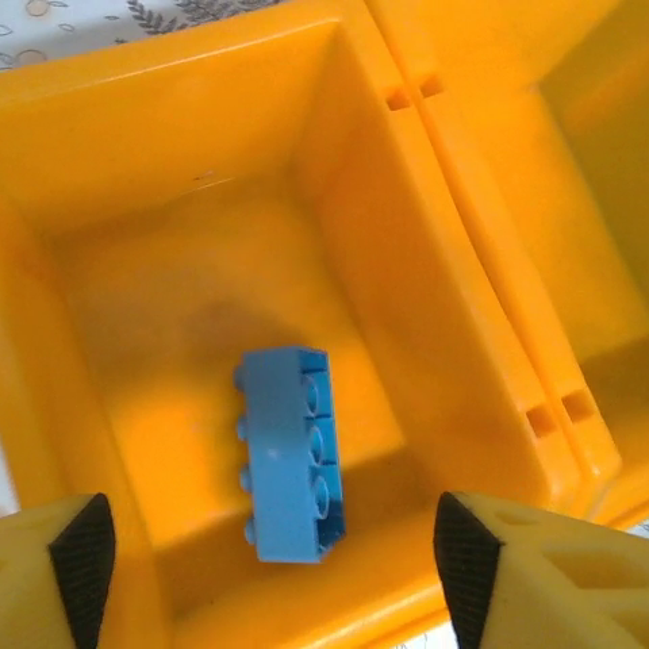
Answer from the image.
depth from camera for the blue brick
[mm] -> about 155 mm
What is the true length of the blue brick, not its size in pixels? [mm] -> about 64 mm
